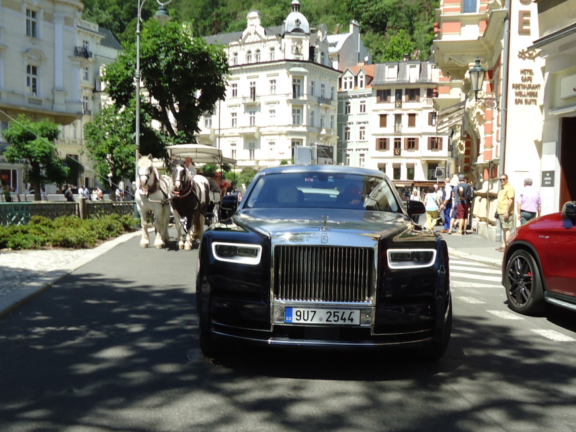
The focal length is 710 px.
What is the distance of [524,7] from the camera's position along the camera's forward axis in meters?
20.1

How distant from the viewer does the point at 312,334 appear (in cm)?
524

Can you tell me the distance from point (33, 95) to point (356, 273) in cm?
4587

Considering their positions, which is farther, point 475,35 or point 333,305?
point 475,35

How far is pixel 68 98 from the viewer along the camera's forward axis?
49184 mm

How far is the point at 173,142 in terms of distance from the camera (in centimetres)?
4438

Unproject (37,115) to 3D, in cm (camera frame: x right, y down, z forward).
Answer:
(-1658, -668, 4728)

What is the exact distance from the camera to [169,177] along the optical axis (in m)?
17.4

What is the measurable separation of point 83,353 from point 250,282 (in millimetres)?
1853

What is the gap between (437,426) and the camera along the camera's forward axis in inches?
170

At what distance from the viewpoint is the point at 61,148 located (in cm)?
7283

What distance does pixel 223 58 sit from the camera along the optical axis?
4543 centimetres

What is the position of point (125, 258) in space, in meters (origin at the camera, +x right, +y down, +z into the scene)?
(-3.28, 0.86, 14.28)

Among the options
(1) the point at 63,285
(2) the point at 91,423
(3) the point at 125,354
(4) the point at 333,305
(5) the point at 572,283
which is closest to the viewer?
(2) the point at 91,423

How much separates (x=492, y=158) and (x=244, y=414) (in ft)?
66.7

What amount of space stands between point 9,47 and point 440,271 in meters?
45.2

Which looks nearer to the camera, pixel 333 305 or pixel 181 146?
pixel 333 305

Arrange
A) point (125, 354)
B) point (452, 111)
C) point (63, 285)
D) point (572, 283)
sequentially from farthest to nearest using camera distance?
point (452, 111) > point (63, 285) > point (572, 283) > point (125, 354)

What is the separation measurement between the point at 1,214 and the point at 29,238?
8.74 ft

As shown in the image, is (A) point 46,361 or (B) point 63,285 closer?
(A) point 46,361

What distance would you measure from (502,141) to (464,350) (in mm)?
14304

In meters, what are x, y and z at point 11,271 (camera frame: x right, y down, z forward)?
(-4.45, 0.89, 11.47)

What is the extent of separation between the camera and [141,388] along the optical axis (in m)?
5.09
